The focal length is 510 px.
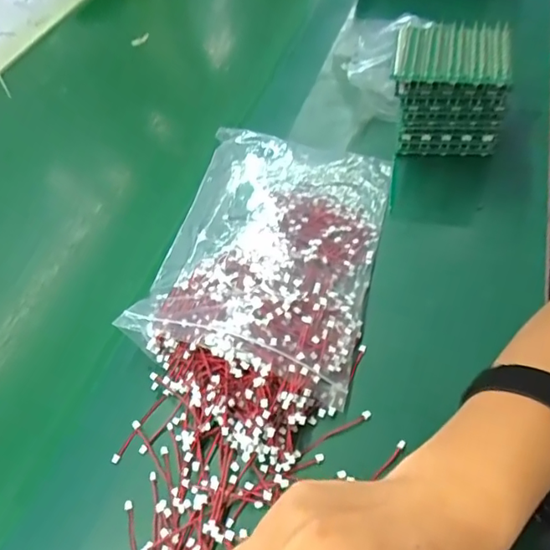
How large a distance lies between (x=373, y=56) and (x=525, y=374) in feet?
1.173

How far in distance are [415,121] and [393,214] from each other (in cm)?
9.6

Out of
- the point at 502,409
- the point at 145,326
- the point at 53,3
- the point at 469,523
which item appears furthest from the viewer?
the point at 53,3

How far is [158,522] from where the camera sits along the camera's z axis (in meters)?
0.305

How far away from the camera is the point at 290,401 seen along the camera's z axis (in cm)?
32.2

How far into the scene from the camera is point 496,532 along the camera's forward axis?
0.728ft

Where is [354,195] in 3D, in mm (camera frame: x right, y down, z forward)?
(72, -72, 463)

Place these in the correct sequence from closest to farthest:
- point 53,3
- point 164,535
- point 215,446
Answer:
point 164,535 < point 215,446 < point 53,3

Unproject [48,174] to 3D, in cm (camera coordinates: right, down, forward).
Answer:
(-37.2, -16.5, 83.3)

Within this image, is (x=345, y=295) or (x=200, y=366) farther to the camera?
(x=345, y=295)

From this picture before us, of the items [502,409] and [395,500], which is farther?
[502,409]

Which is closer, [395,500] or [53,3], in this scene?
[395,500]

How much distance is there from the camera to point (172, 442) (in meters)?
0.336

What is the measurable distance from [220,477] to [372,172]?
0.299 meters

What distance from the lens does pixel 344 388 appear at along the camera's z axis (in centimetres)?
34.3

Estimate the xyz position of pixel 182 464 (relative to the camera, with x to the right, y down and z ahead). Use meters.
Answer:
(-0.058, 0.120, 0.326)

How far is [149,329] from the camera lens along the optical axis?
1.226ft

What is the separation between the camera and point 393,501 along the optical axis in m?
0.222

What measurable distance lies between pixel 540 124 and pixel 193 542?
0.468 meters

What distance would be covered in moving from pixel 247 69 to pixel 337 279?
926 millimetres

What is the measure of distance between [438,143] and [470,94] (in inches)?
2.20

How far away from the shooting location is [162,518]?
0.307 m

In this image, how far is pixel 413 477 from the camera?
241mm
